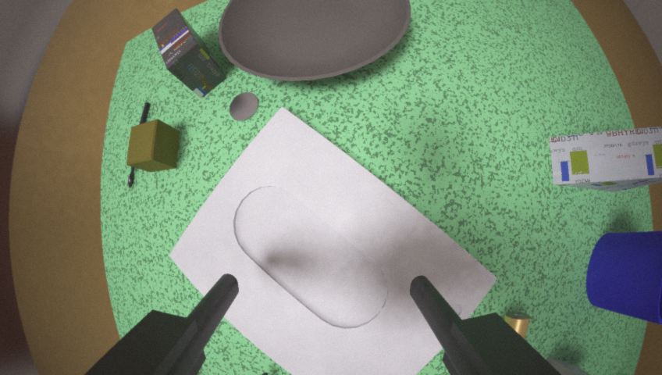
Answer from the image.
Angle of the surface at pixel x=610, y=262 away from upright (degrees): 0°
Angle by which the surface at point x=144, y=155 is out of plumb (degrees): 89°
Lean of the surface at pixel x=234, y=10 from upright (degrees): 38°
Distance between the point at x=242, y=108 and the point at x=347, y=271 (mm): 144 mm
